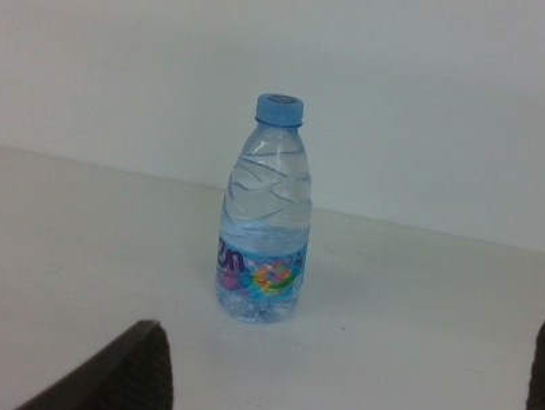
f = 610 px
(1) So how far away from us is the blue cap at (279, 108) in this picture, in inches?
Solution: 16.0 inches.
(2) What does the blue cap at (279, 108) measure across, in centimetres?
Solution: 3.1 centimetres.
